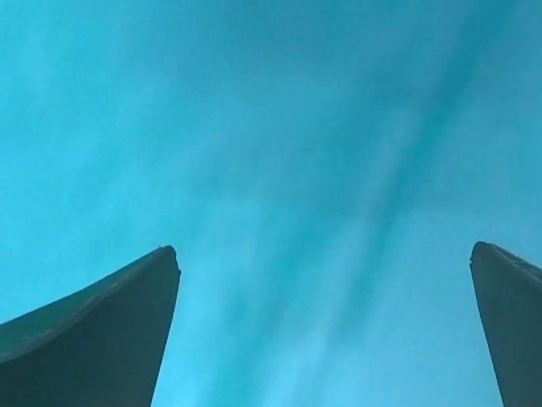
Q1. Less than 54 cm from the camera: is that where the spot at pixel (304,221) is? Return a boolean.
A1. True

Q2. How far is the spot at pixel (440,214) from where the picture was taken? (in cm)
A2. 21.6 cm from the camera.

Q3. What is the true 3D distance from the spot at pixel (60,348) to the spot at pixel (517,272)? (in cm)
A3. About 9.3 cm, straight-line.

